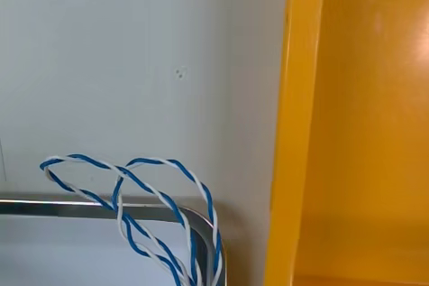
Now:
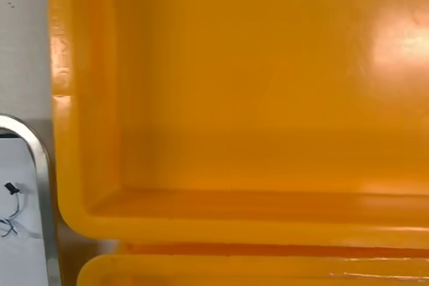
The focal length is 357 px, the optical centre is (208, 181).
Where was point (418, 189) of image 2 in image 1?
out of view
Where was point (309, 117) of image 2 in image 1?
out of view
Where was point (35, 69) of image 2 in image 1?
[201, 146]
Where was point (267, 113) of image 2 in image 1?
out of view
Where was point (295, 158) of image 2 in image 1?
out of view
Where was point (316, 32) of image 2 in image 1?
out of view
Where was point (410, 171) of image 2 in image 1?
out of view
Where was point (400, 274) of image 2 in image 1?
out of view
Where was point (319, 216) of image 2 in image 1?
out of view
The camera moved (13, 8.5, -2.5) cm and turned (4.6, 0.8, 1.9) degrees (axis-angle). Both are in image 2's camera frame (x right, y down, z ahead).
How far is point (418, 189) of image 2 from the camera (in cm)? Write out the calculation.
Match in image 1: out of view, so can't triangulate
Estimated depth ≈ 27.4 cm
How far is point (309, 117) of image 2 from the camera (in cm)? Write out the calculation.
Match in image 1: out of view, so can't triangulate
Estimated depth ≈ 27.1 cm
